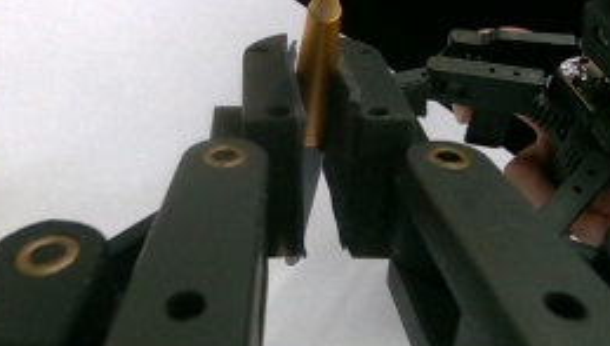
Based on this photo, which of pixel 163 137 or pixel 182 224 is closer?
pixel 182 224

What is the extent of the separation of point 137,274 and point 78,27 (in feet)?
1.076

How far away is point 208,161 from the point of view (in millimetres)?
76

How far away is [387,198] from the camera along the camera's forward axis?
89mm

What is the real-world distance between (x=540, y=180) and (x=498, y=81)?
4.9 cm

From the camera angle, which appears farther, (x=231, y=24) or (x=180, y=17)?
(x=231, y=24)

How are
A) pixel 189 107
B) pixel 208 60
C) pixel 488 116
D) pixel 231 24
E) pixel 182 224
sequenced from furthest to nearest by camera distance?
pixel 231 24, pixel 208 60, pixel 189 107, pixel 488 116, pixel 182 224

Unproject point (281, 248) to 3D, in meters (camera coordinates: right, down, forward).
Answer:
(-0.004, 0.013, 0.091)

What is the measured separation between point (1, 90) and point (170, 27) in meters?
0.155

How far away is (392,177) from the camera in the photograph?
0.286 ft

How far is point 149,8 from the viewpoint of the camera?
0.391m

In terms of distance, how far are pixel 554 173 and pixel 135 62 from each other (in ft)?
0.849

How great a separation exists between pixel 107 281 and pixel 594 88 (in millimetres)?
211

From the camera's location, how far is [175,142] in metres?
0.300

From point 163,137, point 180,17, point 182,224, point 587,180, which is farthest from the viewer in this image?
point 180,17

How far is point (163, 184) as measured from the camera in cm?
27.3

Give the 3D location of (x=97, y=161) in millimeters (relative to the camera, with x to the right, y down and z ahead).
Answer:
(-109, -6, 262)

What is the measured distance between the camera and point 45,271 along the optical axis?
5.7 centimetres

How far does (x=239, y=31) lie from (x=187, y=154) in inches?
14.87

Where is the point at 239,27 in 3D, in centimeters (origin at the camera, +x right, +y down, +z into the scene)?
(-5.9, -13.0, 44.1)

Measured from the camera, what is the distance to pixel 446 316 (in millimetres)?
76

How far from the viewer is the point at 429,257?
0.260 ft
